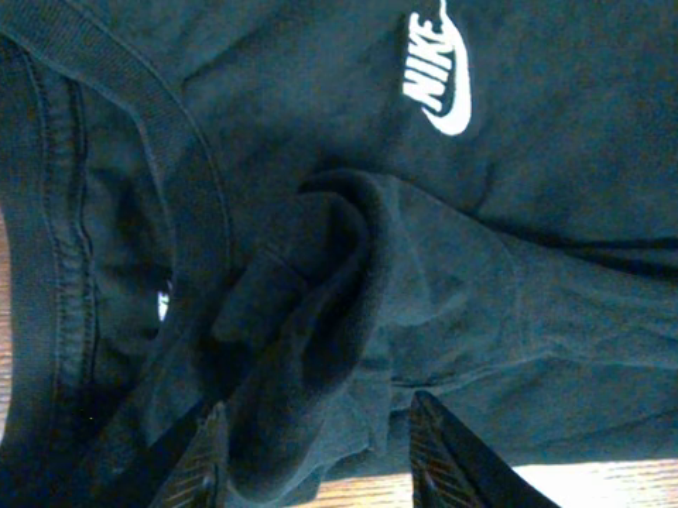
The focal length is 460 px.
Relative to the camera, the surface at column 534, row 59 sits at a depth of 6.2 inches.
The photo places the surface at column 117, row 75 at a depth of 5.1 inches.
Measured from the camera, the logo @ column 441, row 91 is 5.9 inches away.
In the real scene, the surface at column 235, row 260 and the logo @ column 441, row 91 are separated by 3.4 inches, point to point.
